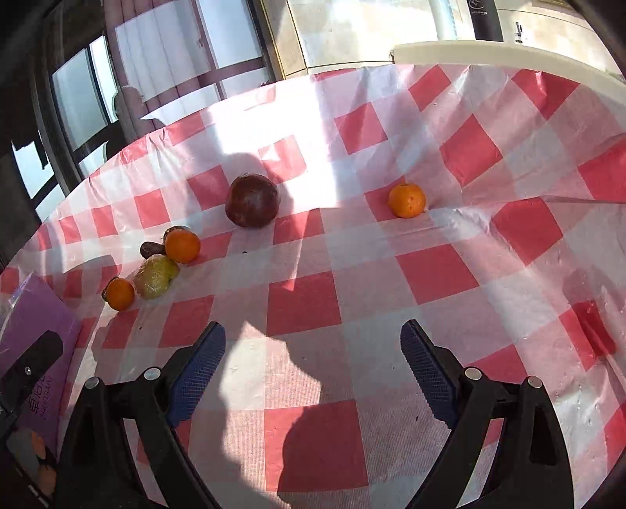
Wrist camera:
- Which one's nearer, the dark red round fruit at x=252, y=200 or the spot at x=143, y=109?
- The dark red round fruit at x=252, y=200.
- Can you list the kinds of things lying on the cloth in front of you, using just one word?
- Fruit
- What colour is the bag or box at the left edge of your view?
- Purple
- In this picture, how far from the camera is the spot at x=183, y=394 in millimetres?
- 64 millimeters.
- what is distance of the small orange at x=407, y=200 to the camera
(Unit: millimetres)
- 221 millimeters.
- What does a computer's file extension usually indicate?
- The file's type or format
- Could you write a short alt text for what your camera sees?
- Several pieces of fruit lie scattered on a sunlit checkered tablecloth, with two black gripper fingers in the foreground.
